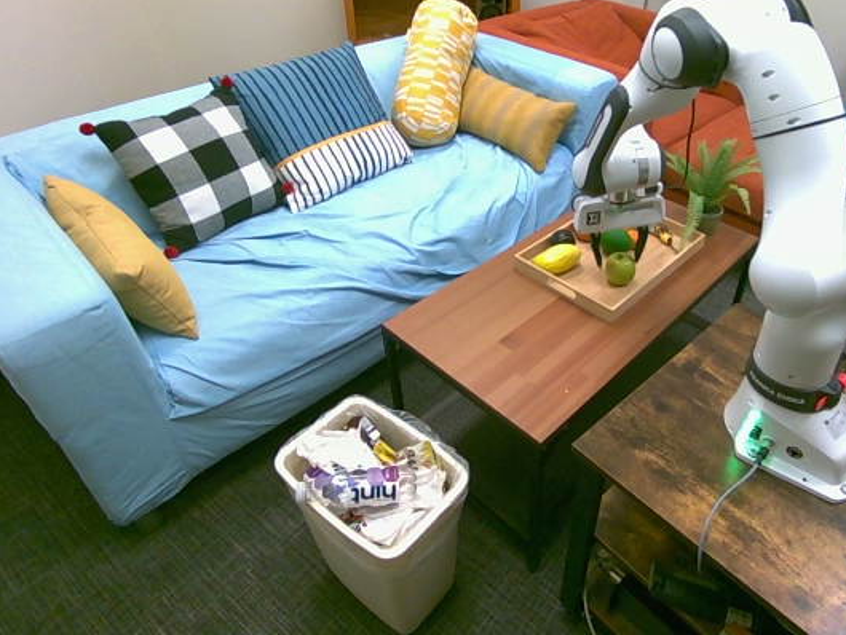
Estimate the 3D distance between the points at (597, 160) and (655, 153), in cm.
12.4
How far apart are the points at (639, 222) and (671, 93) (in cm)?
41.8
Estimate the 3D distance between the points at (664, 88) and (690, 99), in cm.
5.2
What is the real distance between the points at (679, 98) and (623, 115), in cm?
9.3
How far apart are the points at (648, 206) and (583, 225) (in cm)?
14.7
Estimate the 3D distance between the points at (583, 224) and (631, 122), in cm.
33.9
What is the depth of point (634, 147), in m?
1.19
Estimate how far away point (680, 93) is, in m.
1.00
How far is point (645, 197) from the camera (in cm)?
133.5
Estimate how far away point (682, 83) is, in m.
0.98
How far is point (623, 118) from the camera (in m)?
1.05
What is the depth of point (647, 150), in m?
1.19
